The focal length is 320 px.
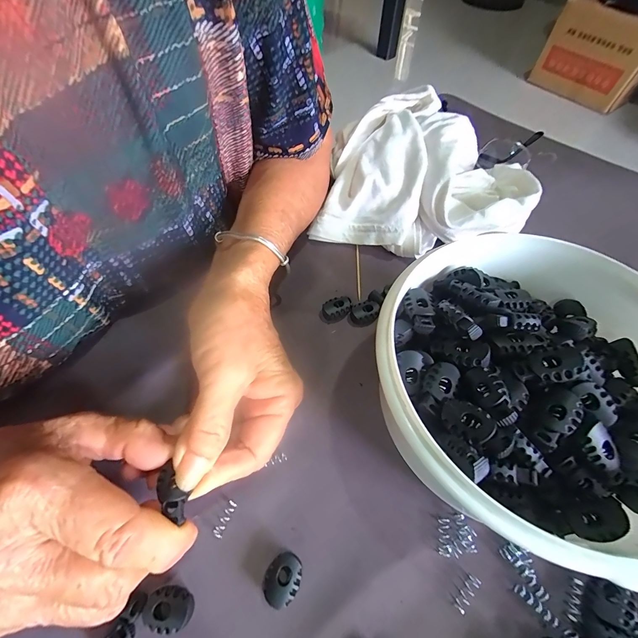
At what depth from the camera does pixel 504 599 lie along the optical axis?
161mm

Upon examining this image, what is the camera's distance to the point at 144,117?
0.548ft

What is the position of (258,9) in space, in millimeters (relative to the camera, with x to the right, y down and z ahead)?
(-33, -169, 172)

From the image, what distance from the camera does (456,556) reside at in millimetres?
169

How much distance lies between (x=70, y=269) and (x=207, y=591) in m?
0.193

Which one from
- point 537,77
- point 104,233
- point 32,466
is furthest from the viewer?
point 537,77

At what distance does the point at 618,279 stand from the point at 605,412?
0.267 feet

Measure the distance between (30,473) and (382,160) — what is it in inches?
11.76

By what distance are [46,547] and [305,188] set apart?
252 millimetres

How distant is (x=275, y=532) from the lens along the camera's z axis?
176 millimetres

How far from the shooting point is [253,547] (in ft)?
0.567

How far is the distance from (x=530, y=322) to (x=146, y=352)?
0.804 feet

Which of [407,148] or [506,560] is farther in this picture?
[407,148]

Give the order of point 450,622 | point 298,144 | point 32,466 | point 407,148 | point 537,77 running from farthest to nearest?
1. point 537,77
2. point 407,148
3. point 298,144
4. point 450,622
5. point 32,466

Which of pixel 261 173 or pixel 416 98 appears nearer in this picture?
pixel 261 173

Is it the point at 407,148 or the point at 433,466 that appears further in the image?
the point at 407,148

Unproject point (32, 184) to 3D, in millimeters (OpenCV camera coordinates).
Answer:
(-134, -63, 147)

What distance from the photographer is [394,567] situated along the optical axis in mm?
168

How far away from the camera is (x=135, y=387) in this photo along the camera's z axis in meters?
0.219

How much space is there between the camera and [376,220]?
27.6cm

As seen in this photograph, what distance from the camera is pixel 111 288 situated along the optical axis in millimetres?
225

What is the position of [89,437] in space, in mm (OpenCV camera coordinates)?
(-110, 57, 151)

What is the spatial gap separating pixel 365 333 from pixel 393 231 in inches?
3.76
